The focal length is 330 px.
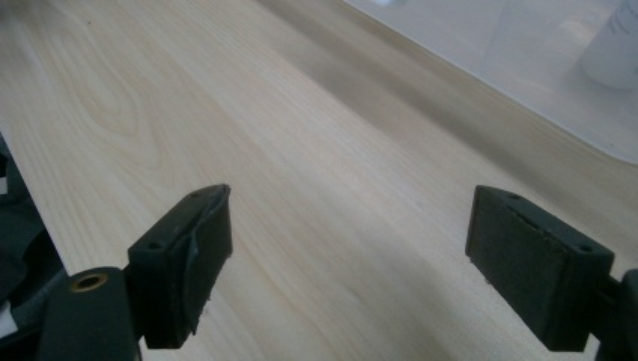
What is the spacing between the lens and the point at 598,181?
5.54 inches

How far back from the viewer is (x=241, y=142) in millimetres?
175

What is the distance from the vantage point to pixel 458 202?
0.477 ft

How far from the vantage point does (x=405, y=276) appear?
13.6 cm

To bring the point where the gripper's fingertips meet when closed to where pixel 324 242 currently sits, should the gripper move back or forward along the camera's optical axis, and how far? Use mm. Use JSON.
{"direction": "forward", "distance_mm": 34}

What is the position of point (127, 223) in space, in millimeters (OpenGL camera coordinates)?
(-97, -22, -165)

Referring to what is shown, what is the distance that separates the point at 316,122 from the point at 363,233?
0.06 metres

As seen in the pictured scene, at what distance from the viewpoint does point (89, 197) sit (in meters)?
0.17

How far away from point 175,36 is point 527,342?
25.4 cm

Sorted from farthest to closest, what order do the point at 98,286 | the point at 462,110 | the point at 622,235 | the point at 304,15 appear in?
the point at 304,15
the point at 462,110
the point at 622,235
the point at 98,286

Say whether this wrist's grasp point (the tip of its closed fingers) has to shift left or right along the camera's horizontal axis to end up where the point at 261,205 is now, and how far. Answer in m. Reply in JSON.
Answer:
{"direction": "left", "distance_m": 0.036}

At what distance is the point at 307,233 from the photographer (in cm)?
14.9

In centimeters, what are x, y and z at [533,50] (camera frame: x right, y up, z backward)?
(11.5, 6.9, -17.3)

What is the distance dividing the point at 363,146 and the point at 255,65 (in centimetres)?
8.7

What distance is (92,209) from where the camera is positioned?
6.74 inches

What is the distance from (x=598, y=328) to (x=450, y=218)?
0.263 feet

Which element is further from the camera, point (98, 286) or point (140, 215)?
point (140, 215)

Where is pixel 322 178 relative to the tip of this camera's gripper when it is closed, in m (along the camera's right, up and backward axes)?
(-0.007, 0.008, -0.047)

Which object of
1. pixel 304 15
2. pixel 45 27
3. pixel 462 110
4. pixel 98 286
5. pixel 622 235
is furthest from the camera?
pixel 45 27

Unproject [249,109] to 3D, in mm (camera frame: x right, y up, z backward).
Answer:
(-39, 40, -183)

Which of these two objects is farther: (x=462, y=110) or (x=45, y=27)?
(x=45, y=27)

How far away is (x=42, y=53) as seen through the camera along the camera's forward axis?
0.23 metres

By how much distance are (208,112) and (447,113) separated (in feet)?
0.43

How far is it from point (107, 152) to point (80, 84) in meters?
0.06

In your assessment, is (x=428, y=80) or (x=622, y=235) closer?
(x=622, y=235)

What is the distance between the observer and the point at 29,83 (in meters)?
0.22

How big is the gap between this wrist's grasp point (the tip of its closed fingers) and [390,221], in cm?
4.3
